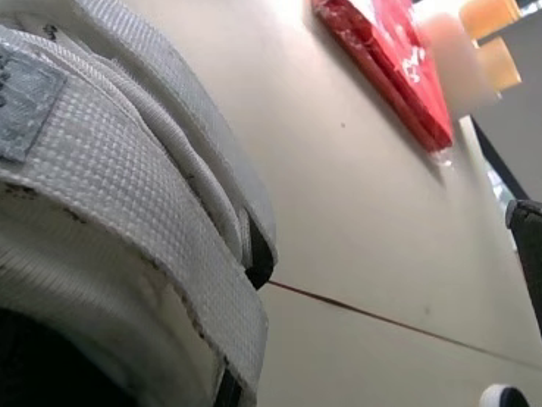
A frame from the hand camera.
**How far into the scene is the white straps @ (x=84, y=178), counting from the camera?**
0.060 metres.

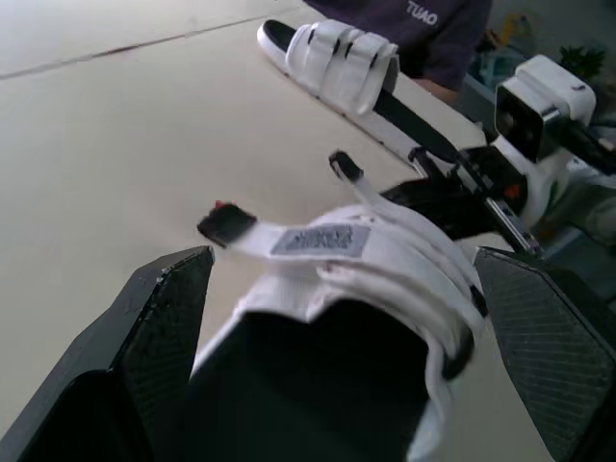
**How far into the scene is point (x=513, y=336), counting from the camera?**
0.085 metres.

